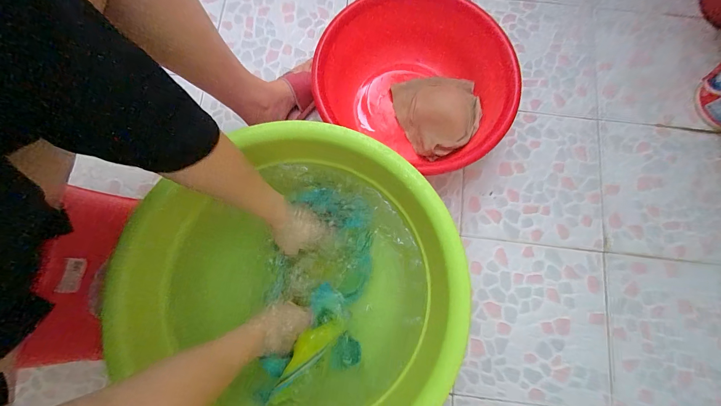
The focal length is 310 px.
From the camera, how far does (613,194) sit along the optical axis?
2.132 ft

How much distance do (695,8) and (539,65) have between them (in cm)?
37.0

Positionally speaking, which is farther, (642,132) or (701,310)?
(642,132)

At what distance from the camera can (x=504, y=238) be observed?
0.639 metres

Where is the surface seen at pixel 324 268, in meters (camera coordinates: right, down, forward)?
(-0.058, 0.106, 0.503)

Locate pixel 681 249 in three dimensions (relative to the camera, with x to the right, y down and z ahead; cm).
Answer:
(63.9, 9.2, 62.0)

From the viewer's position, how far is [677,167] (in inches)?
25.72

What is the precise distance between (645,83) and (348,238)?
0.765 m

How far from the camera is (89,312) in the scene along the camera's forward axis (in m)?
0.457

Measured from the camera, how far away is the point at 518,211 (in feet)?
2.133

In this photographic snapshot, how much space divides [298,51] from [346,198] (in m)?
0.412

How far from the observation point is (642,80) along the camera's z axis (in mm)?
707

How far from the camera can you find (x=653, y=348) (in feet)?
1.905

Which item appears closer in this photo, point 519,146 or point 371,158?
point 371,158

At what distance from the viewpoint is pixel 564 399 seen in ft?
1.854

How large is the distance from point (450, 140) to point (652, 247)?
1.497ft

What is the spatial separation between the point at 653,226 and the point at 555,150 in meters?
0.241

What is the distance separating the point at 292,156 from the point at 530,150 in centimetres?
51.3

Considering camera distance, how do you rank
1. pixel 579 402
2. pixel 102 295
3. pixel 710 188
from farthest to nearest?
pixel 710 188
pixel 579 402
pixel 102 295

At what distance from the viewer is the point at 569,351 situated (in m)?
0.584

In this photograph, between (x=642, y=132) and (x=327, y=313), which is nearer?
(x=327, y=313)

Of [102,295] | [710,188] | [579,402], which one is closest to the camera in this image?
[102,295]

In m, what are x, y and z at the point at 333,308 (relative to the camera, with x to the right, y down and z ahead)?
(-0.042, 0.167, 0.492)
